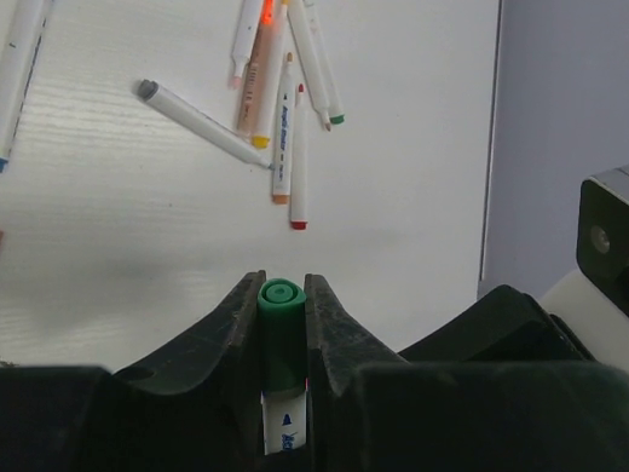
Q: Find the depth of pixel (214,5). [cm] Answer in a sentence.
A: I'd estimate 30.6 centimeters.
Q: What distance separates pixel (466,224) from pixel (200,40)? [cm] Answer in a sentence.
A: It's about 39.1 centimeters.
Q: Not the pixel distance, the real one: how far is pixel (142,156) from pixel (231,460)? [cm] Answer in a sentence.
A: I'd say 24.1 centimeters.
Q: I'd like the distance from the camera to pixel (151,199). [cm] Tell me briefly.
A: Looks like 29.0 centimeters.
Q: When you look at this picture and think about how far things are from the camera, which would you say is nearer, pixel (472,322) or pixel (142,156)? Answer in a sentence.
A: The closer one is pixel (472,322).
Q: How far does the camera sit from pixel (231,460)? [cm] Tell me briefly.
A: About 7.6 centimeters from the camera.
Q: whether pixel (466,224) is farther from the viewer than pixel (200,40)
Answer yes or no.
A: Yes.
